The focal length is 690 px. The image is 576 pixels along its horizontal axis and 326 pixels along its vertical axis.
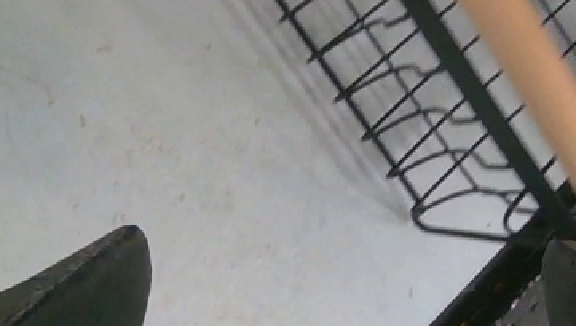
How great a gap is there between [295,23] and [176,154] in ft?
0.325

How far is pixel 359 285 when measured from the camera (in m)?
0.408

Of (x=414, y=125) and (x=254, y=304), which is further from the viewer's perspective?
(x=414, y=125)

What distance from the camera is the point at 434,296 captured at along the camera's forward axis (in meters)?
0.429

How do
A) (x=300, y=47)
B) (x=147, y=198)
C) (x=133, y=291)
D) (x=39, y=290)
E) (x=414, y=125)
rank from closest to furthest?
(x=39, y=290)
(x=133, y=291)
(x=147, y=198)
(x=300, y=47)
(x=414, y=125)

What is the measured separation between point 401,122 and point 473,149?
0.268 ft

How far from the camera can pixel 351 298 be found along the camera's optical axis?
1.326 feet

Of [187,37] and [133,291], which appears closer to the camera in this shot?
[133,291]

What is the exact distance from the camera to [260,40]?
1.281 feet

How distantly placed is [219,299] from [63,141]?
0.373 feet

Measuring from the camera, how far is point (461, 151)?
0.431m

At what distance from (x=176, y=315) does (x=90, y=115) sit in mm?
110

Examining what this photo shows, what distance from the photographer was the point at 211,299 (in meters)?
0.369

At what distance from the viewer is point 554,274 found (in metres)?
0.137

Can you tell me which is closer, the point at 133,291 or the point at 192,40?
the point at 133,291

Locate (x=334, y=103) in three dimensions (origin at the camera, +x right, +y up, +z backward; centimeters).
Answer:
(2.8, 3.5, -40.7)

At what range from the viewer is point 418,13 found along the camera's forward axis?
253 mm

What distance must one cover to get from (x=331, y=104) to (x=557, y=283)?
11.08 inches

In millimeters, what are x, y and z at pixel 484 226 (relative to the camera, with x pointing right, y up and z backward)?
(132, -42, -448)

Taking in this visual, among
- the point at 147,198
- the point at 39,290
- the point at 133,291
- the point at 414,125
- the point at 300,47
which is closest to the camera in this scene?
the point at 39,290

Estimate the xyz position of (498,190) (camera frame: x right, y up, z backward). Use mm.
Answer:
(142, -19, -449)

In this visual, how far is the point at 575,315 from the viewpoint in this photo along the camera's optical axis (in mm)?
123

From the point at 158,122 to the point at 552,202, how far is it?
0.201 meters
